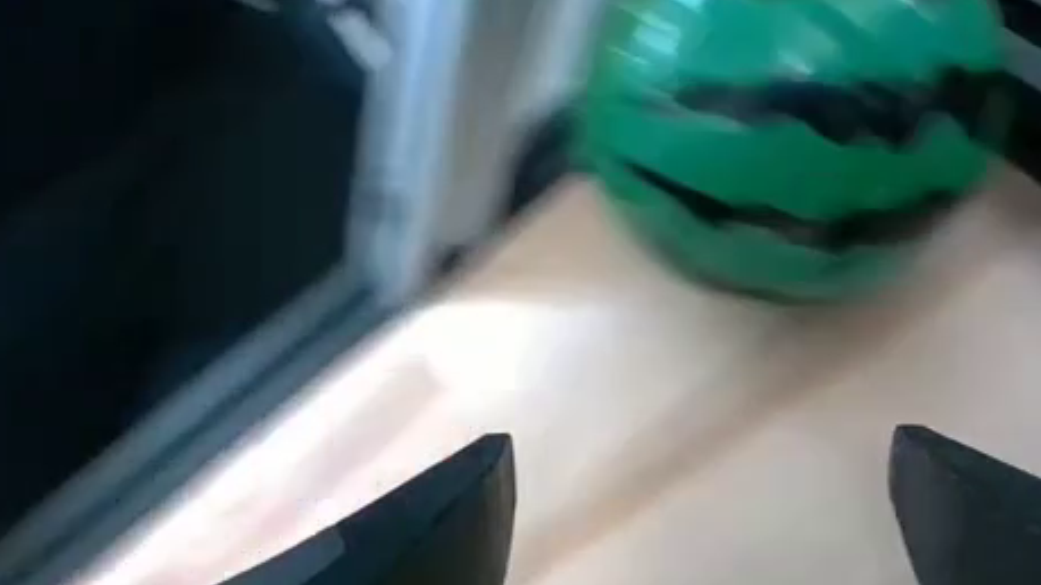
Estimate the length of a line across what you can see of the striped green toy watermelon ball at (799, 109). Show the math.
Physical span ≈ 6.2 cm
Opposite edges: (577, 109), (1010, 109)
Span in the image = 1010 - 577 = 433 px
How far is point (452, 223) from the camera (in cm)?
16.3
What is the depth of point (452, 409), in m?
0.149
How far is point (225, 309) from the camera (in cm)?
50.4
